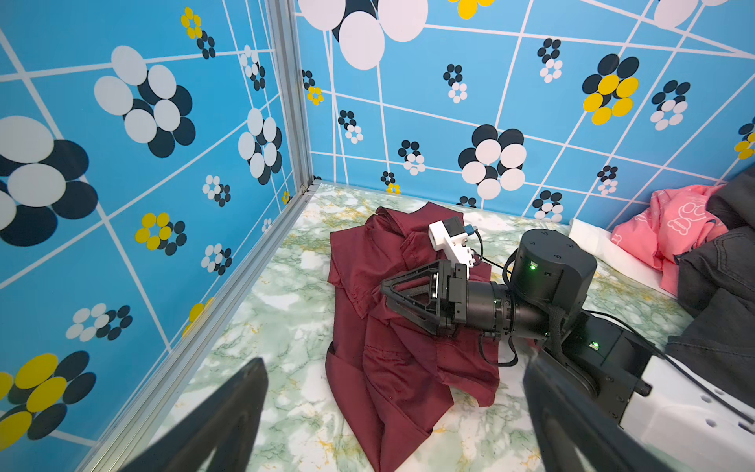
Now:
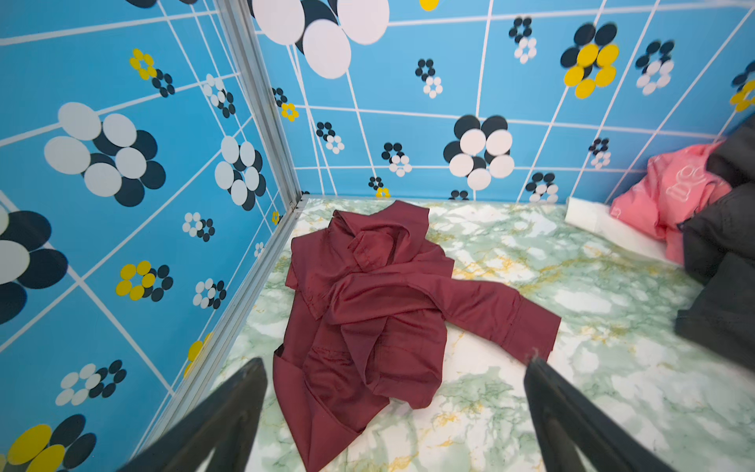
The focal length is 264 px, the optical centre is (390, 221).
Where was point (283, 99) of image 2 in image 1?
[311, 82]
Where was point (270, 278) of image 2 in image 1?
[277, 253]
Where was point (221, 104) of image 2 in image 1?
[253, 76]
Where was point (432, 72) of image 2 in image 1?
[459, 78]
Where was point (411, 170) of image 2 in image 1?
[425, 170]
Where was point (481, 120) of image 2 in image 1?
[499, 132]
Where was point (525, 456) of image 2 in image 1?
[514, 451]
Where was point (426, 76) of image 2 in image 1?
[453, 81]
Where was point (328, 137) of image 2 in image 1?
[349, 126]
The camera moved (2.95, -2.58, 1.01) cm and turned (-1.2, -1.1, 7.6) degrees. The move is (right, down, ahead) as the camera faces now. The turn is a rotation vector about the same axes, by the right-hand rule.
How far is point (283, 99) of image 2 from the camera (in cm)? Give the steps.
In image 1: (311, 82)
Lens distortion: small, but non-square pixels can throw off triangulation
Depth ≈ 55.0 cm
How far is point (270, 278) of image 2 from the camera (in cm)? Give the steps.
In image 1: (277, 253)
Lens distortion: small
Without the rotation = (277, 253) rotated by (1.2, 1.1, -7.6) degrees = (288, 261)
Disparity in x = 288 - 270 = 18 px
Pixels from centre = 288 - 390 = -102 px
Depth = (focal length · move right - pixels from centre · move ahead) / disparity = (264 · 2.95 - (-102) · 1.01) / 18 = (778.8 - (-103.02)) / 18 = 881.82 / 18 = 49.0 cm
